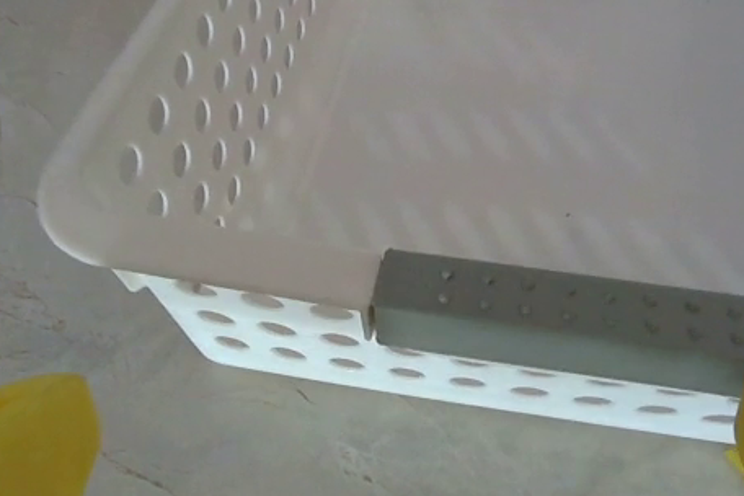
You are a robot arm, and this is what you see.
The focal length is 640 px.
**Question:** Estimate the sideways and vertical offset of the white basket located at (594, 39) from the gripper's line of sight. Use inches. Just the number. Count left and up as positive.
**Answer:** -2.9, 0.2

**Question:** Please estimate how far the grey bar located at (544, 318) lies ahead of the gripper tips along its pointing axis. Use inches. Just the number.
**Answer:** 0.3

**Question:** How far across, left or right, is the grey bar from the jaws? Use inches. Just the number. Use signs: + is left.
**Answer:** -0.8

**Question:** Ignoring left-right and up-down, how far ahead of the fingers along the approach axis is the white basket? Use inches. Just the number.
**Answer:** 7.4

